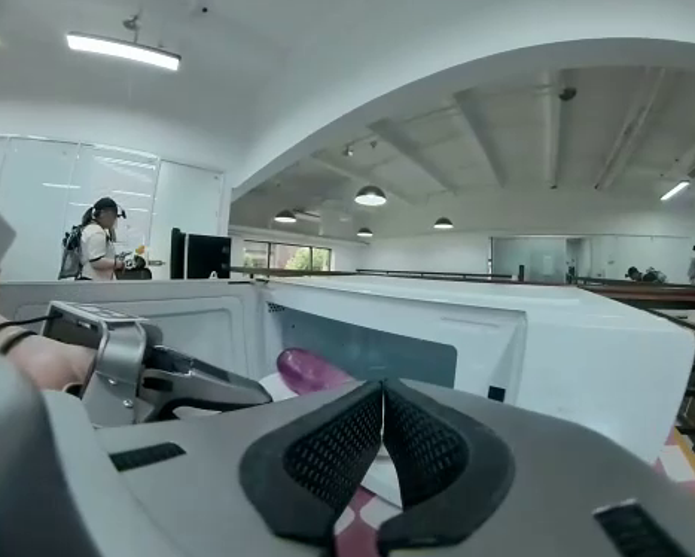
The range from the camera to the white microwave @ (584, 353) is 0.07 m.
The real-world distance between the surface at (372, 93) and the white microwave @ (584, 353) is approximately 1.77 m.
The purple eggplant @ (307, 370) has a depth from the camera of 0.24 m.
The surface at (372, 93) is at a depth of 1.26 m.
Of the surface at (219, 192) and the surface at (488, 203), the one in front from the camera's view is the surface at (219, 192).
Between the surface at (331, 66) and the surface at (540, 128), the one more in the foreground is the surface at (331, 66).
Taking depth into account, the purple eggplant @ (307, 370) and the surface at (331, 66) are 2.55 m apart.
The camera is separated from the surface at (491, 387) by 0.13 m.
